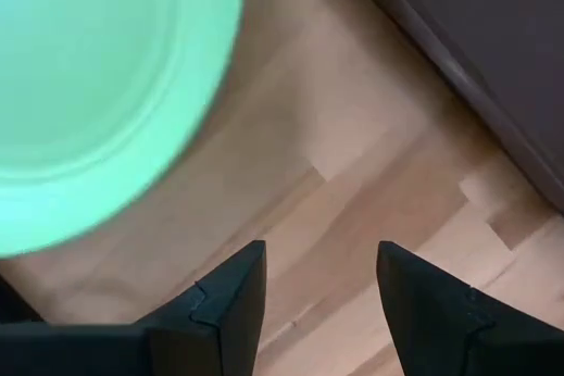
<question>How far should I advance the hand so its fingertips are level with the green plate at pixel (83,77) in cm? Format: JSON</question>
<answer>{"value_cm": 9.0}</answer>
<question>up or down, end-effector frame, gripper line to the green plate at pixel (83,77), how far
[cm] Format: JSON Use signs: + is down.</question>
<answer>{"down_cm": -5.3}</answer>
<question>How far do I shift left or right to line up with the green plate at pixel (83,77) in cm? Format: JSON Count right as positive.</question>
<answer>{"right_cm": -11.8}</answer>
